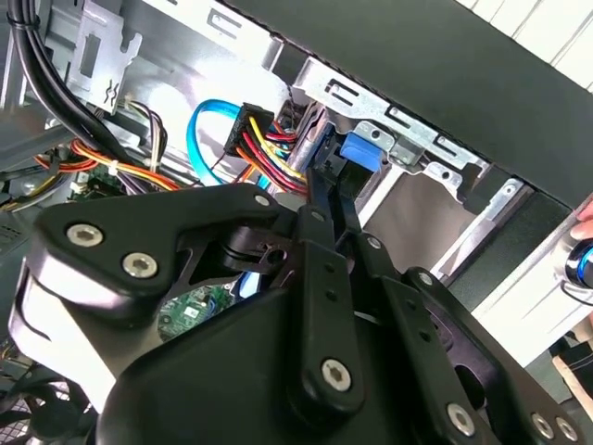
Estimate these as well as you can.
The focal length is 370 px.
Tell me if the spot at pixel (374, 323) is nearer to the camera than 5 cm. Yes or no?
No

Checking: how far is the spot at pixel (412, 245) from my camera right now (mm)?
240 mm or so.

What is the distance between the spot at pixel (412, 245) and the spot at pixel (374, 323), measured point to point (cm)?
It's about 15.7 cm.

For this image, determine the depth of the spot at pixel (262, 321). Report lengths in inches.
I'd say 3.1 in.

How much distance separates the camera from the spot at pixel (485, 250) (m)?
Around 0.155 m.

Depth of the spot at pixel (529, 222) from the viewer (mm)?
It's 147 mm away.

